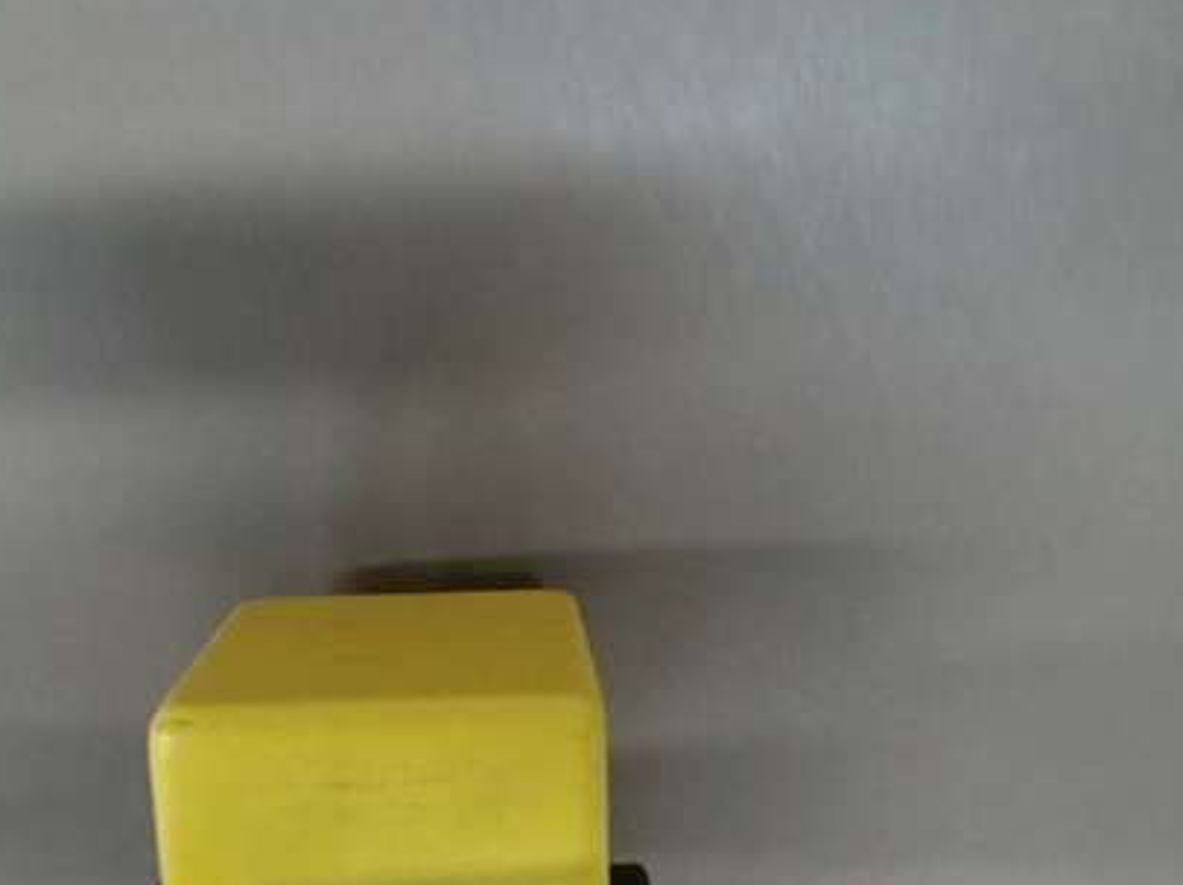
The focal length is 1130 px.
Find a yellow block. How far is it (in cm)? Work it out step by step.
Location: (378, 763)
Edge pixels: (162, 856), (606, 842)
Span in the image = sqrt((606 - 162)^2 + (856 - 842)^2) = 444 px
Real span ≈ 4.8 cm
Distance from the camera = focal length * real span / span in the image = 1130 * 4.8 / 444 = 12.2 cm
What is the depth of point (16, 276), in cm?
17.0
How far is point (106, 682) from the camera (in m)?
0.186
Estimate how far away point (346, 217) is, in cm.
16.5
